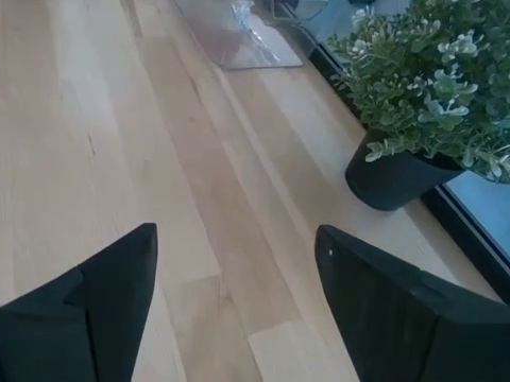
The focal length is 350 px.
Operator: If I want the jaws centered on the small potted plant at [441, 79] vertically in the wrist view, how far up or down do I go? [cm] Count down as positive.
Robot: -4.7
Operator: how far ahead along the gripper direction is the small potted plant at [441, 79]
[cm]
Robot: 12.6
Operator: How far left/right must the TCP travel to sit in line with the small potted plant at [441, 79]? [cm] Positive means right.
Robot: +13.6
